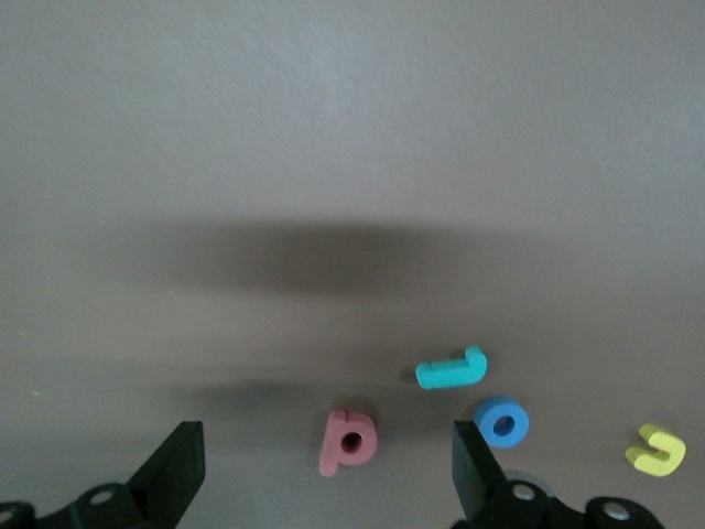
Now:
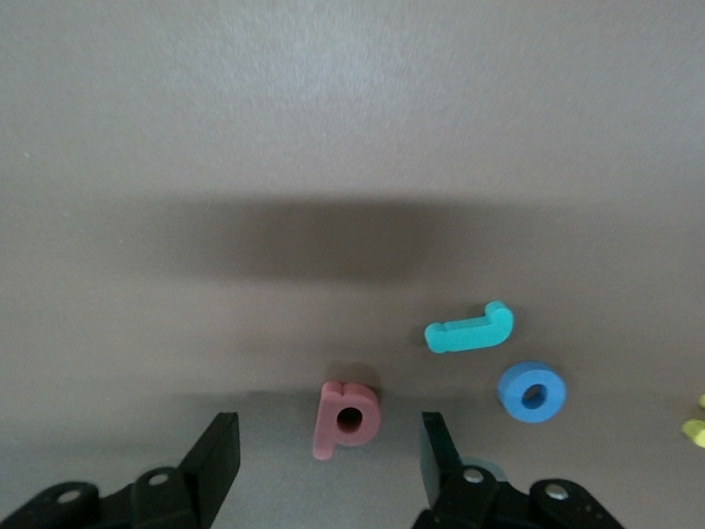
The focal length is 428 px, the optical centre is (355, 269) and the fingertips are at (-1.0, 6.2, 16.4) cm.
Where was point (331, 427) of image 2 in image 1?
[335, 448]
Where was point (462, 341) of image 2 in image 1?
[445, 379]
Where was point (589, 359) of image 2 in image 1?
[549, 396]
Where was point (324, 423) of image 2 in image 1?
[330, 445]
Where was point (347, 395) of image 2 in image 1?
[350, 421]
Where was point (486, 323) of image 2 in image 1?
[465, 365]
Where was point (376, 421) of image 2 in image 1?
[373, 444]
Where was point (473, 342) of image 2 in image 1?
[454, 380]
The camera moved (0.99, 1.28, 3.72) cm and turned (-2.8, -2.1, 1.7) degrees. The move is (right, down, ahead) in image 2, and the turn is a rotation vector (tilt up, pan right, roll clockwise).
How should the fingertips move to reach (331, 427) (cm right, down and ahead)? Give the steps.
Same point in image 1: (335, 448)
Lens distortion: small
Without the rotation = (335, 448) rotated by (2.8, 2.1, -1.7) degrees = (356, 424)
Disparity in x = 356 - 331 = 25 px
Pixels from centre = 356 - 355 = 1 px
Depth = (focal length × move right - pixels from centre × move ahead) / disparity = (428 × 0.99 - 1 × 3.72) / 25 = (423.72 - 3.72) / 25 = 420 / 25 = 16.8 cm
Right of the camera = (x - centre x) × depth / focal length = (331 - 355) × 16.8 / 428 = -0.9 cm
Down from the camera = (y - centre y) × depth / focal length = (427 - 269) × 16.8 / 428 = 6.2 cm
From the fingertips = (right, down, depth) - fingertips = (-0.9, 6.2, 16.8) - (-1.0, 6.2, 16.4) = (0.1, 0.0, 0.4) cm
If I closed now, would that point be between the fingertips? yes
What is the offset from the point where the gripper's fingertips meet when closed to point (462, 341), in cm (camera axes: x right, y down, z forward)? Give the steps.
Same point in image 1: (445, 379)
Lens distortion: small
Without the rotation = (445, 379) rotated by (2.8, 2.1, -1.7) degrees = (463, 355)
Disparity in y = 355 - 341 = 14 px
Pixels from centre = 355 - 269 = 86 px
Depth = (focal length × move down - pixels from centre × move ahead) / disparity = (428 × 1.28 - 86 × 3.72) / 14 = (547.84 - 319.92) / 14 = 227.92 / 14 = 16.3 cm
Right of the camera = (x - centre x) × depth / focal length = (462 - 355) × 16.3 / 428 = 4.1 cm
Down from the camera = (y - centre y) × depth / focal length = (341 - 269) × 16.3 / 428 = 2.7 cm
From the fingertips = (right, down, depth) - fingertips = (4.1, 2.7, 16.3) - (-1.0, 6.2, 16.4) = (5.1, -3.5, -0.1) cm
If I closed now, would that point be between the fingertips? no
